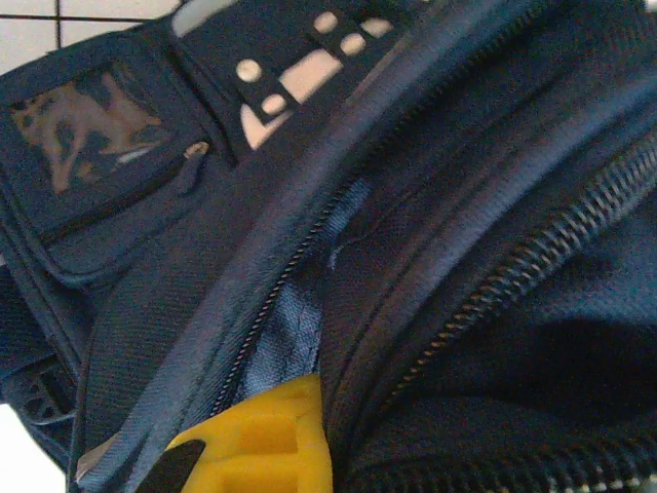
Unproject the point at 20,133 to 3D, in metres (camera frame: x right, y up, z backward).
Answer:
(-0.194, 0.073, -0.254)

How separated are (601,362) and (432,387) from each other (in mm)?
31

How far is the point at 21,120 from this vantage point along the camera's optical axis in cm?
25.6

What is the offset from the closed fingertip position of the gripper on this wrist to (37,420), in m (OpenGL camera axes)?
(-0.163, -0.062, -0.132)

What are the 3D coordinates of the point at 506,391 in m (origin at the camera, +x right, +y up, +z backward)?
(0.032, -0.025, -0.071)

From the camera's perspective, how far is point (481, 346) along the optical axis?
0.072m

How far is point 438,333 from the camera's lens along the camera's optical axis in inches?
2.69

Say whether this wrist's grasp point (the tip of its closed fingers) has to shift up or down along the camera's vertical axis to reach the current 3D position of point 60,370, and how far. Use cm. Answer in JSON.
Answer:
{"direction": "down", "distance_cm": 3.7}

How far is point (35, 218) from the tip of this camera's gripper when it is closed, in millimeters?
236

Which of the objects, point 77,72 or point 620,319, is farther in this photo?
point 77,72

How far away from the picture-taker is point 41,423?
0.226 m

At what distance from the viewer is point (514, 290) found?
2.65 inches

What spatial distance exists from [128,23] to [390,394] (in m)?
0.399

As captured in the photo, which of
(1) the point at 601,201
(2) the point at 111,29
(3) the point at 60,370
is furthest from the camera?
(2) the point at 111,29

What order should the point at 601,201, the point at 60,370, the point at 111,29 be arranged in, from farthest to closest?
the point at 111,29, the point at 60,370, the point at 601,201

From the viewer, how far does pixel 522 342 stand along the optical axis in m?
0.072

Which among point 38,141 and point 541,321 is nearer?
point 541,321

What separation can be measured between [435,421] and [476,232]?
31 mm

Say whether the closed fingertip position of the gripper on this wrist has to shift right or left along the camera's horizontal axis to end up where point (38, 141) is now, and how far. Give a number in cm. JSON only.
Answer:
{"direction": "left", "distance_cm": 18.4}

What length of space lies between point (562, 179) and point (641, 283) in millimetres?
23

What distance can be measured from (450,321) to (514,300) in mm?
12

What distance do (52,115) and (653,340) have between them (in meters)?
0.318

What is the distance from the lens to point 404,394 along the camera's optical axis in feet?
0.228

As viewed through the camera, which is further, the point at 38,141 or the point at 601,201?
the point at 38,141

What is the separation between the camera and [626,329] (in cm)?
6.9

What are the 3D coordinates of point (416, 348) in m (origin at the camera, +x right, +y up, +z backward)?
(0.015, -0.017, -0.068)

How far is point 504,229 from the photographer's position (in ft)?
0.225
